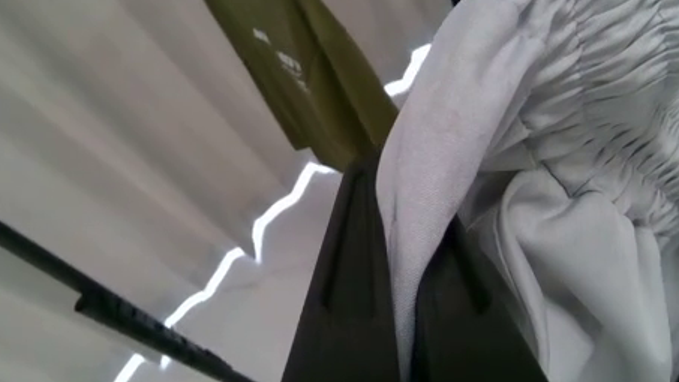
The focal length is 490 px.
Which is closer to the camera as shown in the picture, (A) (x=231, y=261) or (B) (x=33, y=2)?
(B) (x=33, y=2)

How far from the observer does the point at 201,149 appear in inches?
54.78

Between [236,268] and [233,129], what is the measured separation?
1.482 feet

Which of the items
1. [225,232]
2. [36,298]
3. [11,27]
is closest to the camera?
[11,27]

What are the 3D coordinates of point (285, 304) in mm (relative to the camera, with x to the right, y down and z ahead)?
(-153, 326, 1404)

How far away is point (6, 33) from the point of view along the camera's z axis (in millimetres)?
994

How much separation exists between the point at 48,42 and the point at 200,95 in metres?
0.382

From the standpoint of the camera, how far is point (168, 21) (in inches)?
47.24

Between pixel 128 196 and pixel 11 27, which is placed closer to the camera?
pixel 11 27

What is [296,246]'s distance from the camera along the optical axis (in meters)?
1.522

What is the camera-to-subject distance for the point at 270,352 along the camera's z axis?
1.330 metres

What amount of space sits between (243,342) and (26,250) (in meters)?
0.951

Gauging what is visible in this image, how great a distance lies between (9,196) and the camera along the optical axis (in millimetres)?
1121

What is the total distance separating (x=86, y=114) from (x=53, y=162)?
13.7cm

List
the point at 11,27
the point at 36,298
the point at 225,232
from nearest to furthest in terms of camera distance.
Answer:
the point at 11,27
the point at 36,298
the point at 225,232

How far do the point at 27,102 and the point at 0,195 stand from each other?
0.739ft

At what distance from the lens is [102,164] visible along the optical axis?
1231mm

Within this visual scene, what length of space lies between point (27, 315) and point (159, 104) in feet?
2.062

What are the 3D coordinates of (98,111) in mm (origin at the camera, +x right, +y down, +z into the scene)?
(-583, -192, 1171)

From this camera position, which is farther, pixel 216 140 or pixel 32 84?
pixel 216 140

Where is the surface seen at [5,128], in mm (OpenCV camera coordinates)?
(-734, -139, 1062)

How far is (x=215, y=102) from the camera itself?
1.367m

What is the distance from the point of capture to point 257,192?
157.8 centimetres
